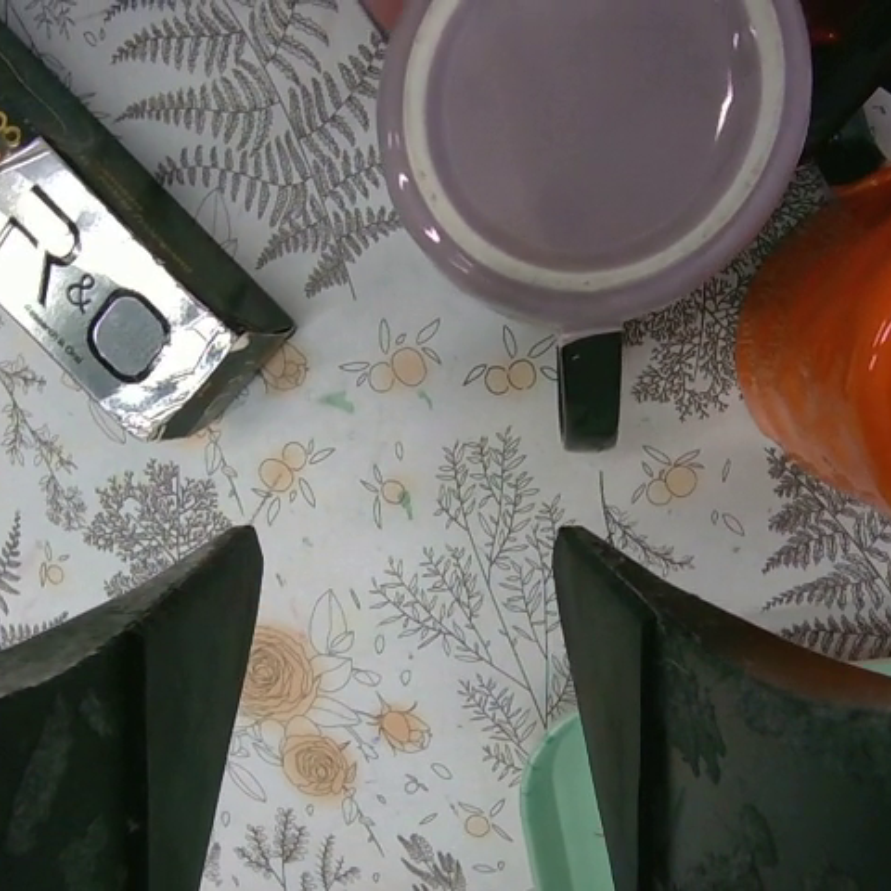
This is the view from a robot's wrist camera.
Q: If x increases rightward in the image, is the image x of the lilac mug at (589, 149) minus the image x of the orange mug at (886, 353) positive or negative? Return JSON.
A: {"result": "negative"}
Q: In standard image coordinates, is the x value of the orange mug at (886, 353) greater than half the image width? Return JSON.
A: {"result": "yes"}
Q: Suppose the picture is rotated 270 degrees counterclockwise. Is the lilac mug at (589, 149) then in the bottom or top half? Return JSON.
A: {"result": "bottom"}
